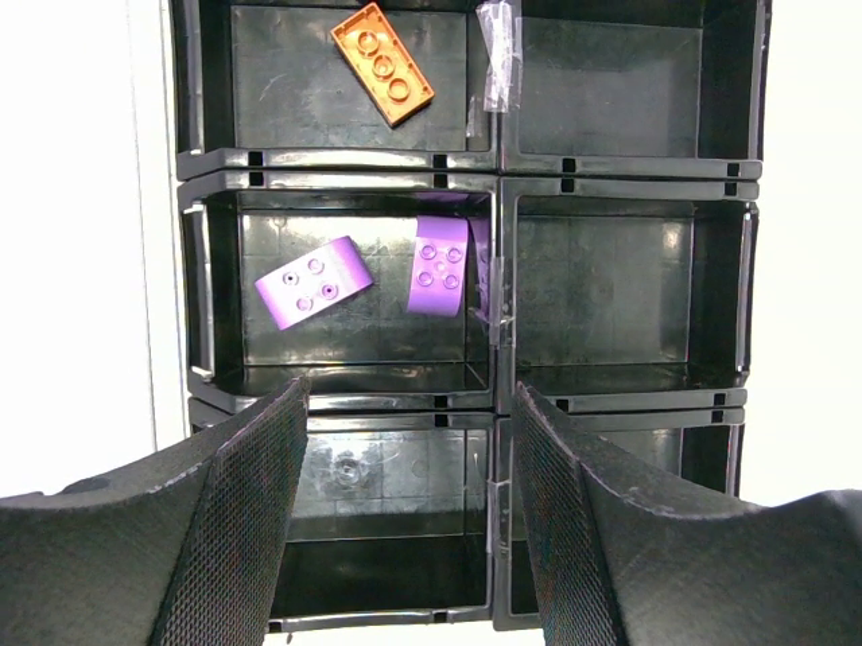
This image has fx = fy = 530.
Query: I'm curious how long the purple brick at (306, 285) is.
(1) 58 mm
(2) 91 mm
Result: 1
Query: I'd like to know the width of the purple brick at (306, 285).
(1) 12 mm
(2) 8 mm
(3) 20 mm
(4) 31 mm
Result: 4
